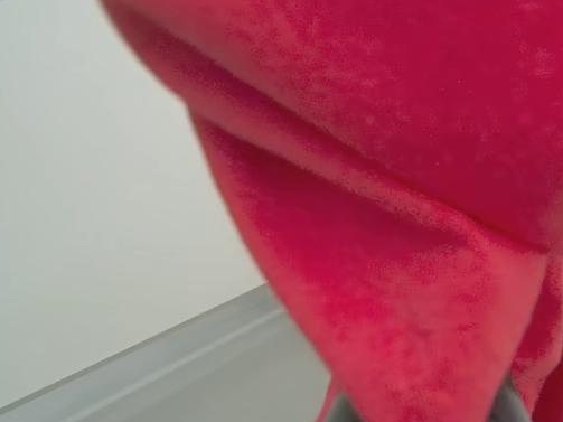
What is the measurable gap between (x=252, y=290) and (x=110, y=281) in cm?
20.9

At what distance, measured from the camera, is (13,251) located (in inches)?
30.90

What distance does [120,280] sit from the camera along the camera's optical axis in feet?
2.777

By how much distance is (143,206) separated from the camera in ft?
2.745

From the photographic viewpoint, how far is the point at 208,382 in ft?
3.192

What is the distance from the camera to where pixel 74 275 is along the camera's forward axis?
0.820 m

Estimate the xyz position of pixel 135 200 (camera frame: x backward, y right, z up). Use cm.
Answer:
(-82.9, -19.1, 1.1)

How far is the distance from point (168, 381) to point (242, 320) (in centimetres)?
15.2

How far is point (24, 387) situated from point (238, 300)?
0.305 meters

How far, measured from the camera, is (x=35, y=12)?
67.4 cm

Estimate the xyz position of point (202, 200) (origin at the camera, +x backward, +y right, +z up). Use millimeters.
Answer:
(-867, -112, 13)

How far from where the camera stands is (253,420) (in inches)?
34.31

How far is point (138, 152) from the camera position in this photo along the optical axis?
817 mm

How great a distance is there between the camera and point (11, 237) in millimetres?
779

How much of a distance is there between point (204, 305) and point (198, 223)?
0.132 metres

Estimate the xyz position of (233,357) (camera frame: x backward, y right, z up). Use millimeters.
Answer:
(-974, -81, -252)
